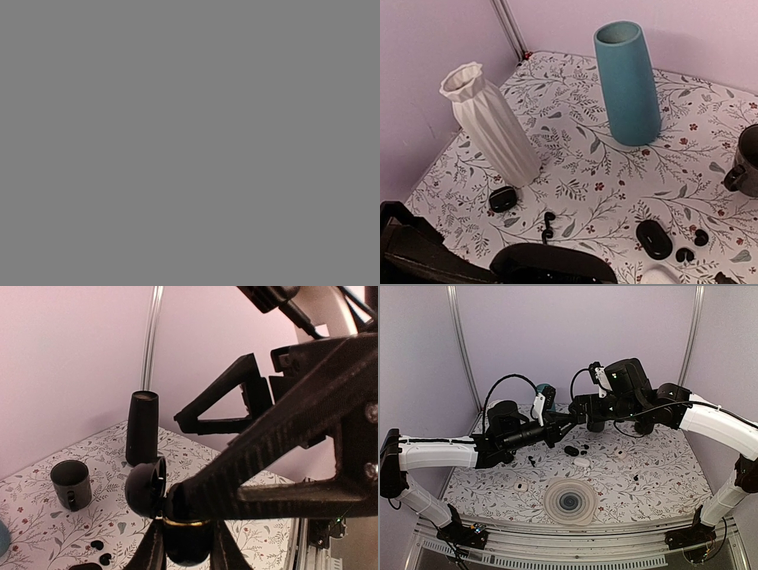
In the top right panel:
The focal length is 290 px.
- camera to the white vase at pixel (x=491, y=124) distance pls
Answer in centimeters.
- 41.0 centimeters
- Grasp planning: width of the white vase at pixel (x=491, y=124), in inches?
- 3.0 inches
